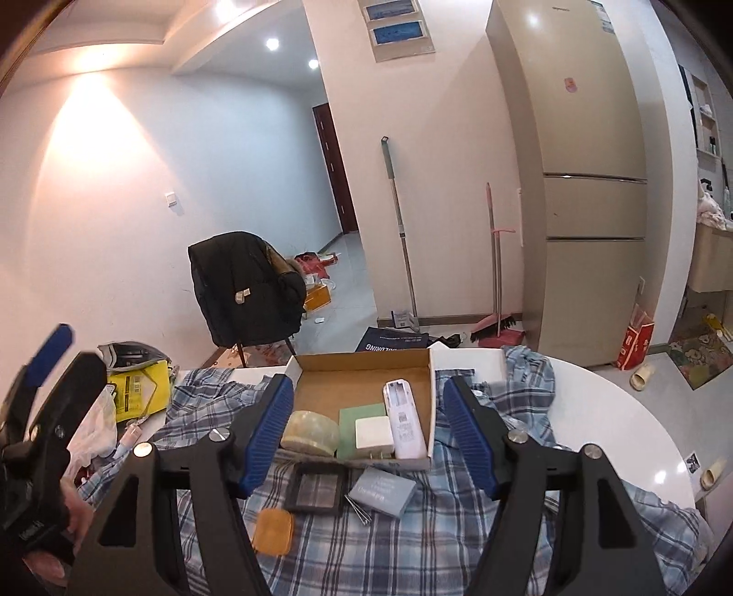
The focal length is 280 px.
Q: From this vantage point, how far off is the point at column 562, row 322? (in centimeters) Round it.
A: 104
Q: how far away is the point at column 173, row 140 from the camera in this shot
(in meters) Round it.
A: 1.51
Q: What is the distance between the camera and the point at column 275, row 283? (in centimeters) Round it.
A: 147
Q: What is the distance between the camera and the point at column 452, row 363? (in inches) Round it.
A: 18
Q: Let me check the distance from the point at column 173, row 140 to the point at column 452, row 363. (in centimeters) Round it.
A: 239
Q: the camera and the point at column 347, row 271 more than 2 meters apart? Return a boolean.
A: true
